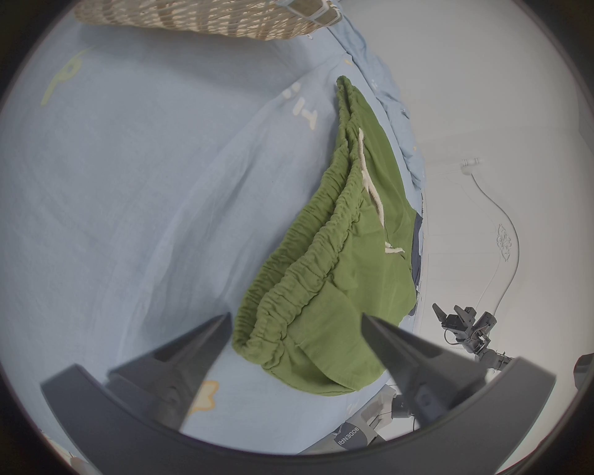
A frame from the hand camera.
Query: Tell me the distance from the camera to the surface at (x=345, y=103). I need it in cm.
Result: 16.4 cm
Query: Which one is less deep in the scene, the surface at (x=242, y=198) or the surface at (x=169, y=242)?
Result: the surface at (x=169, y=242)
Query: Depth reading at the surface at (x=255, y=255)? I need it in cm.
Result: 9.8 cm
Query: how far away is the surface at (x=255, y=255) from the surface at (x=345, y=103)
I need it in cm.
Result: 21.4 cm
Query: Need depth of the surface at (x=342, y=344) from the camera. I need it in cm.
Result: 11.0 cm
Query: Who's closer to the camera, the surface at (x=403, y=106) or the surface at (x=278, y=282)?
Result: the surface at (x=278, y=282)
